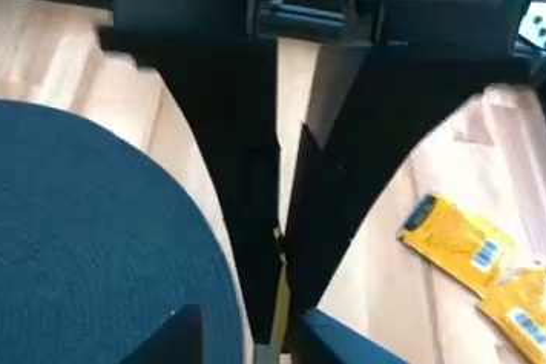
**Question:** Roughly how far is the yellow tea sachet at pixel (x=454, y=238) from the barcode at pixel (x=520, y=317) in the actual scene? Report lengths in cm. Format: JSON
**Answer:** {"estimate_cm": 6.9}

**Question:** The yellow tea sachet at pixel (x=454, y=238) width? Report lengths in cm. Format: JSON
**Answer:** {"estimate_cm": 7.5}

**Question:** Find the depth of the barcode at pixel (x=520, y=317). Report lengths in cm. Format: JSON
**Answer:** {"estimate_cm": 33.8}

